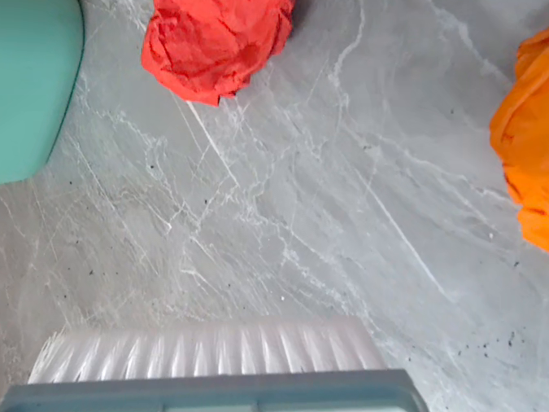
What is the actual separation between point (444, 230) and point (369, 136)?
5.2 cm

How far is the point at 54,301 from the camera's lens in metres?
0.480

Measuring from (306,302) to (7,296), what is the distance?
396mm

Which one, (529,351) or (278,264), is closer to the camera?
(529,351)

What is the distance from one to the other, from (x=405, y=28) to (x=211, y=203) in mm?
148

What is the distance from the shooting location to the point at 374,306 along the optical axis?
266mm

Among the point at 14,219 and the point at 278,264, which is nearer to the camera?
the point at 278,264

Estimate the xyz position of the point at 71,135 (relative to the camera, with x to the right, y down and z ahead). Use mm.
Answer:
(-169, -55, 435)

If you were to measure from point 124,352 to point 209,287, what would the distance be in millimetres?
208

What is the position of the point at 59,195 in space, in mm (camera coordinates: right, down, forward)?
(-189, -9, 457)

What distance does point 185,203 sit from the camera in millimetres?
348

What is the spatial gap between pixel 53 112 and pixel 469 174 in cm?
32.4

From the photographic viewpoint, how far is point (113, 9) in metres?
0.380

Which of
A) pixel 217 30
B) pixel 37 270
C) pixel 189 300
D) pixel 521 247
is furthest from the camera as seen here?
pixel 37 270

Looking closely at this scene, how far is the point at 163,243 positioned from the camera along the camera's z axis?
0.366 meters

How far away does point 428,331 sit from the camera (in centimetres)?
25.0

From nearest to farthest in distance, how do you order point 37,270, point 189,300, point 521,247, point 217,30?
1. point 521,247
2. point 217,30
3. point 189,300
4. point 37,270

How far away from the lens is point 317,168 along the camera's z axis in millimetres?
279

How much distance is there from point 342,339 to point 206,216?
0.682 ft

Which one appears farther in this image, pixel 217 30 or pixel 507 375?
pixel 217 30

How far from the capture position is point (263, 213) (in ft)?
1.004

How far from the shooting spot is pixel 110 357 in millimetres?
131

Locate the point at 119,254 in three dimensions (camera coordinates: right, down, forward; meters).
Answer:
(-0.119, 0.034, 0.403)
